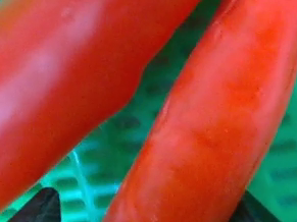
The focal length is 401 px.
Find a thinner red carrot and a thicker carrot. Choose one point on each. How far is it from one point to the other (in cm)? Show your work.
Thinner red carrot: at (234, 85), depth ≈ 7.3 cm
Thicker carrot: at (59, 52), depth ≈ 7.5 cm
Offset in the image plane ≈ 3.3 cm
Depth offset = 7.5 − 7.3 = 0.2 cm
Distance = √(offset in the image plane² + depth offset²) = √(3.3² + 0.2²) = 3.3 cm
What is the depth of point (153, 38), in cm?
7.9
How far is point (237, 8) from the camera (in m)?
0.075
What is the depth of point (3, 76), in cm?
7.6
